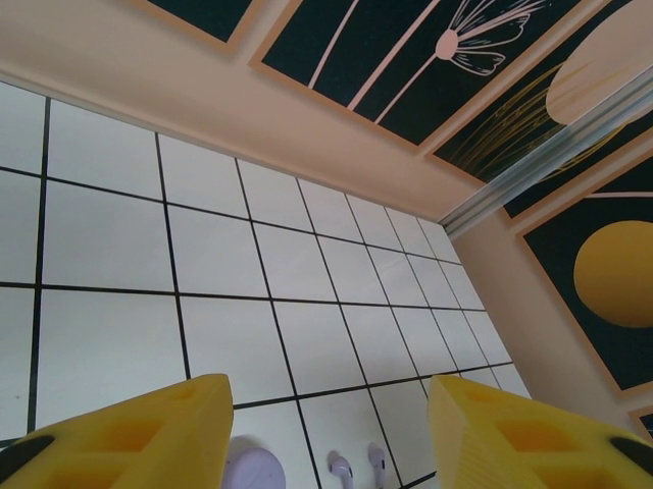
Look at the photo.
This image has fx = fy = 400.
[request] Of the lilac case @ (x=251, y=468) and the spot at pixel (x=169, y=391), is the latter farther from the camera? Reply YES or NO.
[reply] NO.
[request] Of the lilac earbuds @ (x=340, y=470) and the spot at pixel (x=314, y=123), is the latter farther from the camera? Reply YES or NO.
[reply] YES.
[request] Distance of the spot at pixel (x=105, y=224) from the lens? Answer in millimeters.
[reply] Close to 336 millimeters.
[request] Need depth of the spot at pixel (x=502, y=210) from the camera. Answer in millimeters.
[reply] About 831 millimeters.
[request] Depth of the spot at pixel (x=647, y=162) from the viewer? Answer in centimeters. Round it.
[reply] It's roughly 67 centimeters from the lens.
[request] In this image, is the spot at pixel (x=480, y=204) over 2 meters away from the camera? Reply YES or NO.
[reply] NO.
